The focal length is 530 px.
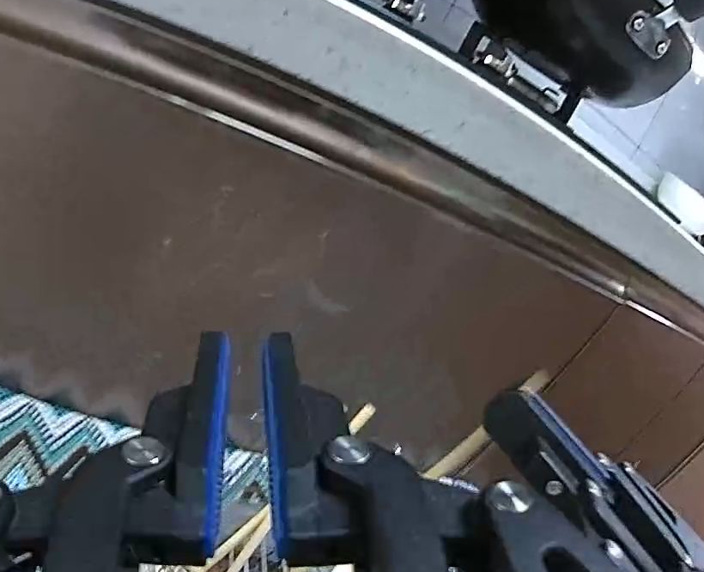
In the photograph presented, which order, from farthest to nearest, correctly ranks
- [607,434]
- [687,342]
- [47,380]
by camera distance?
[607,434] → [687,342] → [47,380]

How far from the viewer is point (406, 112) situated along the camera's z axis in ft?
0.883

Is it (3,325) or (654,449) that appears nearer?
(3,325)

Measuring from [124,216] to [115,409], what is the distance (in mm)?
179

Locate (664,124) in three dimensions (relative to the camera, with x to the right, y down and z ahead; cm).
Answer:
(76.8, -34.0, 106.1)

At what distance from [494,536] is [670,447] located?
2.920 ft

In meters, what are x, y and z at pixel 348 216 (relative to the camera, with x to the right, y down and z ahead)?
(-0.002, -0.040, 0.310)

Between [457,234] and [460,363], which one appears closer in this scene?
[457,234]

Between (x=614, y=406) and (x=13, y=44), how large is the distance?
2.165 ft

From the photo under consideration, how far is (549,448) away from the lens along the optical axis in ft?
0.533

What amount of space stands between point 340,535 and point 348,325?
0.953 feet

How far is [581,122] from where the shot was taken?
100.1 cm

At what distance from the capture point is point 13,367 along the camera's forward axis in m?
0.329

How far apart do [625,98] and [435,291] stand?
395 mm

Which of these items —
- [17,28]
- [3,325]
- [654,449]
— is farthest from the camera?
[654,449]

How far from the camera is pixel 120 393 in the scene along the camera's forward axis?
0.364 m

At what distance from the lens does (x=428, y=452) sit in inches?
19.94

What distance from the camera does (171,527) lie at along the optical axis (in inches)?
2.78

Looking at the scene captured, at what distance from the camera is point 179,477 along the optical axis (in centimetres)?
7.9

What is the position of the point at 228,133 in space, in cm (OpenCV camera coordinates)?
(-6.3, -7.9, 26.0)

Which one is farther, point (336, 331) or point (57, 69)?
point (336, 331)

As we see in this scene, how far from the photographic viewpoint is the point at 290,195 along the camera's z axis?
0.958 feet

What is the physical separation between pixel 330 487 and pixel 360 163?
229mm
